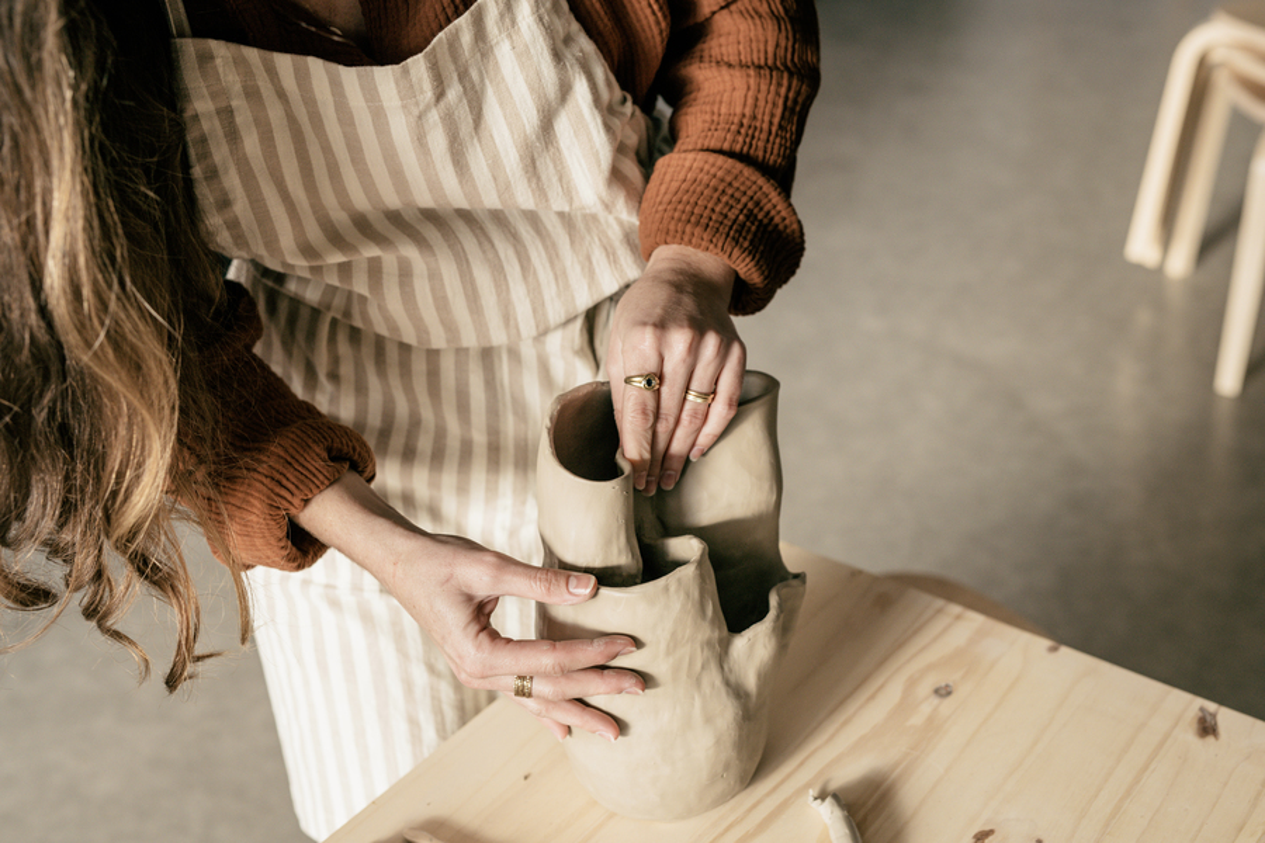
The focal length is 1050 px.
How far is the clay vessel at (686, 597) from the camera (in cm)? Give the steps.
Edges: (607, 383), (638, 819)
Actual size ≈ 28.7 cm
Size in pixels = √((638 − 607)² + (819 − 383)²) = 437 px
Distance = focal length × actual size / size in pixels = 1050 × 28.7 / 437 = 69.0 cm
